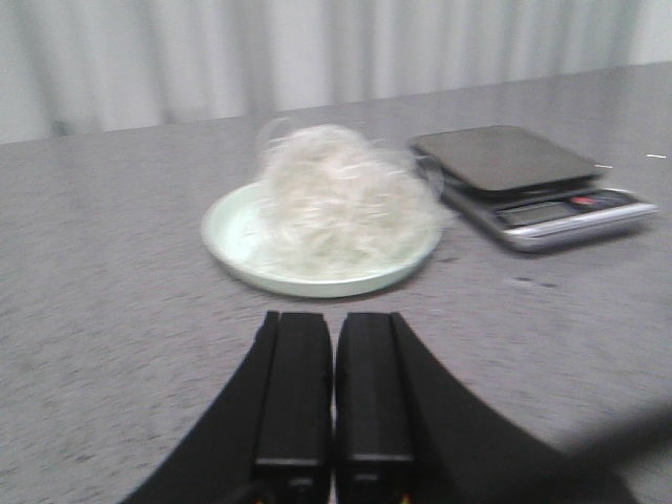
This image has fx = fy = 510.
What's the z-distance of the spot at pixel <208, 195> from the camera? Use centimeters.
50.2 centimeters
How far apart, point to point, are the spot at pixel <578, 233> and the spot at pixel <249, 154>? Use centimeters.
36.4 centimeters
32 centimeters — is the spot at pixel <578, 233> closer than that to the camera?
nope
How far is the spot at pixel <208, 195> located from the spot at pixel <180, 149>? Use centimeters.
14.7 centimeters
How far does the camera sit from the spot at pixel <249, 154>? Use centimeters.
60.4 centimeters
Tell me which of the spot at pixel <626, 476> and the spot at pixel <307, 119> is more distant from the lens.
the spot at pixel <307, 119>
I'd like the distance from the camera to the spot at pixel <180, 149>. Use centimeters.
61.9 centimeters
